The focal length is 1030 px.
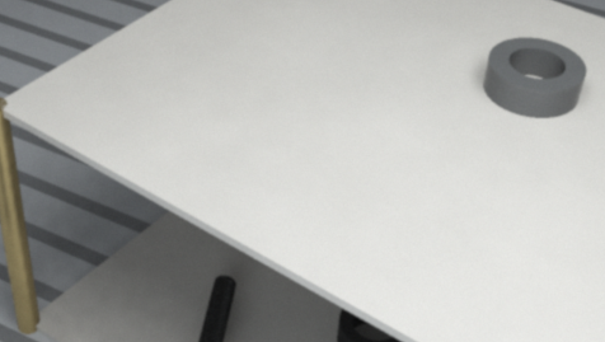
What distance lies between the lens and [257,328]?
2.287 feet

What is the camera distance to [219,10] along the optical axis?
2.187ft

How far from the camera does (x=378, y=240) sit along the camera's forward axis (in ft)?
1.66

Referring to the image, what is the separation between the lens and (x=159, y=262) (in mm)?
739

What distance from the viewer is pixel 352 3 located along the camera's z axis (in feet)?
2.24

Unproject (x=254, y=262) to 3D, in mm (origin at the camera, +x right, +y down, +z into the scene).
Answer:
(-35, 66, 746)

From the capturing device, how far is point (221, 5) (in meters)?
0.67

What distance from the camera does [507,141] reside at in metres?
0.57

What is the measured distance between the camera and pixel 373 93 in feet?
1.98

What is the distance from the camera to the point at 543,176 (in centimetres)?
55.4
